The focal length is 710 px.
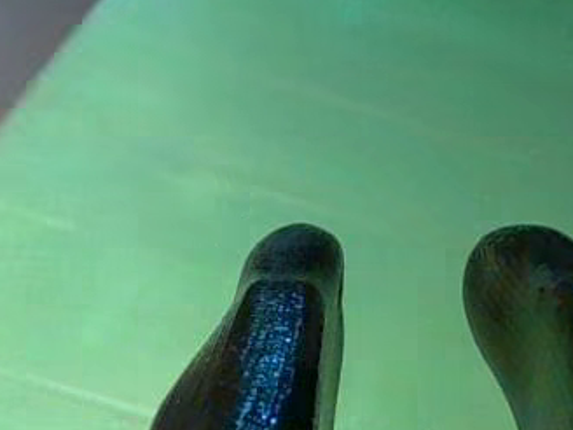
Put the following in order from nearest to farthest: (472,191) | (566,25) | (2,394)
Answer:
1. (2,394)
2. (472,191)
3. (566,25)

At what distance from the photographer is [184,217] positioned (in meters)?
0.28

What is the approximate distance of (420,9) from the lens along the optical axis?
401 millimetres

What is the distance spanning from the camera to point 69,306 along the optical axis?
25.3 centimetres

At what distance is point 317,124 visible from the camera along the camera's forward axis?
0.33m

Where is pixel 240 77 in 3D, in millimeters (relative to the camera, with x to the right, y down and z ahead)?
(-21, -65, 341)

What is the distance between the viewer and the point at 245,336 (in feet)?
0.23

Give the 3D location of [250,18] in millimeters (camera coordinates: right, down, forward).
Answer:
(-18, -102, 371)

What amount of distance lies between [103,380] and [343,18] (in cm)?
23.4

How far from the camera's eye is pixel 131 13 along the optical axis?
357mm

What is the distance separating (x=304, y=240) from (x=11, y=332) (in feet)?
0.60

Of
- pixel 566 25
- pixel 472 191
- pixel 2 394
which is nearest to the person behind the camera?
pixel 2 394

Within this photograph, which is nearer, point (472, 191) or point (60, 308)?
point (60, 308)

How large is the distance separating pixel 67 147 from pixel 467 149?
0.18 meters

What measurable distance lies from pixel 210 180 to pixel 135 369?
0.288 feet

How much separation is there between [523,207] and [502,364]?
23.9 cm

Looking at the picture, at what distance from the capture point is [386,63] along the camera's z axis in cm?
36.5

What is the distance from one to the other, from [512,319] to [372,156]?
0.24 m

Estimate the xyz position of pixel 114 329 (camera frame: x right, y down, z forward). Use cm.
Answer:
(-5.8, 3.9, 25.0)

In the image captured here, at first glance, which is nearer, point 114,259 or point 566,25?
point 114,259

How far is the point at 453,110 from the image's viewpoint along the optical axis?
34.9 cm

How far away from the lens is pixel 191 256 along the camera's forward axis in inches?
10.77
